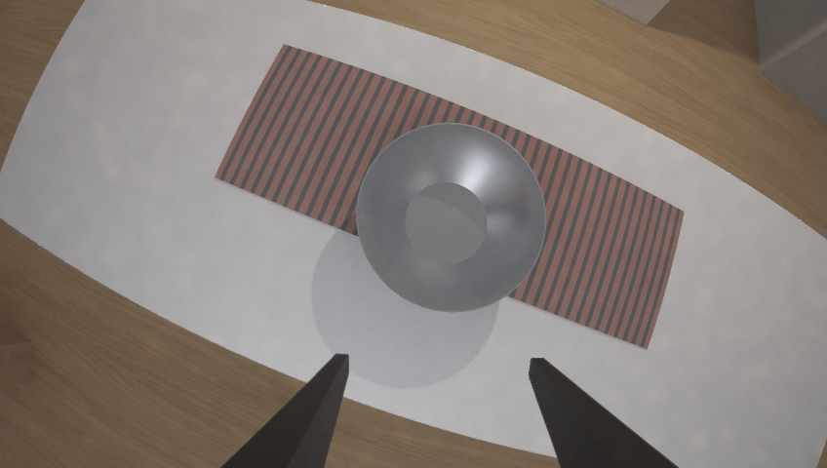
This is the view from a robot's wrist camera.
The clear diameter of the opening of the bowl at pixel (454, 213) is 213 mm.
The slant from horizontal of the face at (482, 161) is 47°.
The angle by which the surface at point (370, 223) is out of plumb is 37°.
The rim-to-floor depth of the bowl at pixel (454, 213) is 64 mm.
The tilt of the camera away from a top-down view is 8°.
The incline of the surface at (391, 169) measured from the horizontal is 51°.
